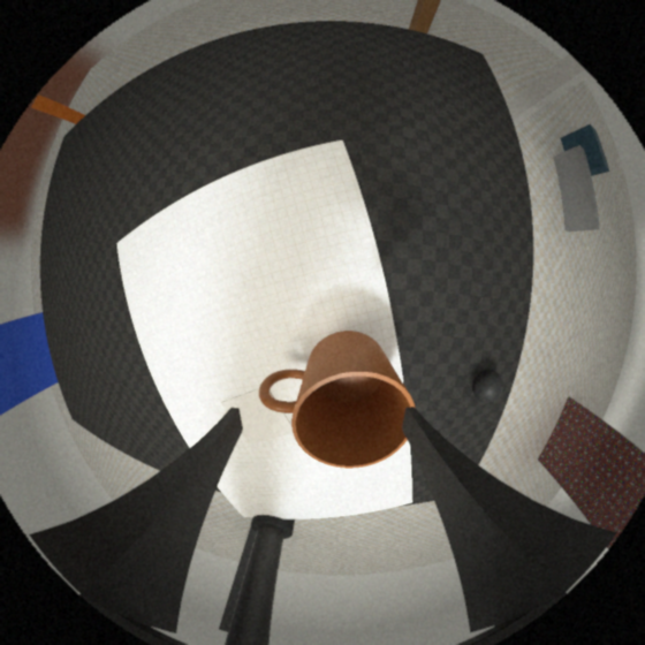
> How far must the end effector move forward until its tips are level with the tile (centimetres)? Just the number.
15.8
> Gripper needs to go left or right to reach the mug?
right
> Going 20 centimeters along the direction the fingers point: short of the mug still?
No.
